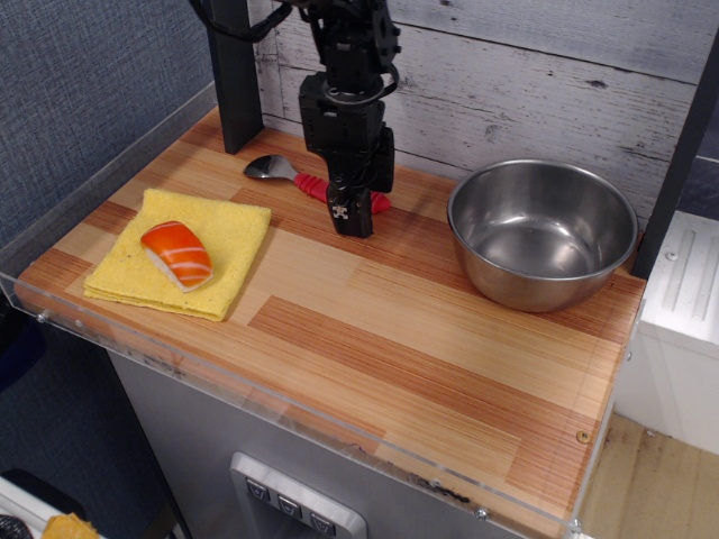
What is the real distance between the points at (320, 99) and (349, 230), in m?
0.102
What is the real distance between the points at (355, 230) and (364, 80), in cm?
11.6
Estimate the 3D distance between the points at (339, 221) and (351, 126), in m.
0.075
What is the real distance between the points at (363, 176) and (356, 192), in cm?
2.7
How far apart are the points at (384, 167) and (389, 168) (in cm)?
0.4
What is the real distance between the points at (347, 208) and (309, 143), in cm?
5.5
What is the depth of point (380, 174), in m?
0.531
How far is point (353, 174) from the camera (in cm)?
45.5
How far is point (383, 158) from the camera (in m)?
0.518
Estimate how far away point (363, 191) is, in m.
0.465
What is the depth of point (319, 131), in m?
0.463
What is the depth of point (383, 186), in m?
0.539
